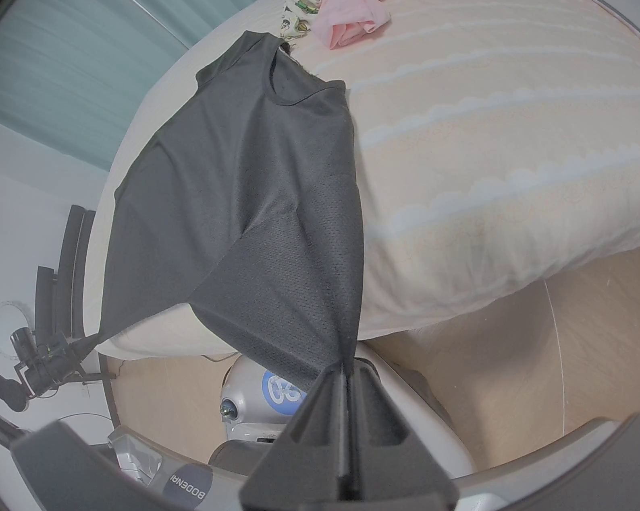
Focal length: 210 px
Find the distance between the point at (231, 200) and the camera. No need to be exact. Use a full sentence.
In camera coordinates, the point at (231, 200) has a depth of 8 inches.
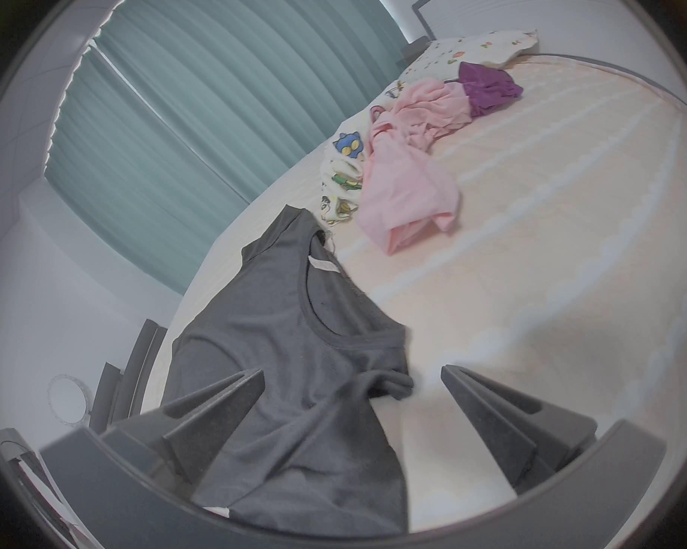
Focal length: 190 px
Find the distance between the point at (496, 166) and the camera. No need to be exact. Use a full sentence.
In camera coordinates, the point at (496, 166) has a depth of 6 inches.
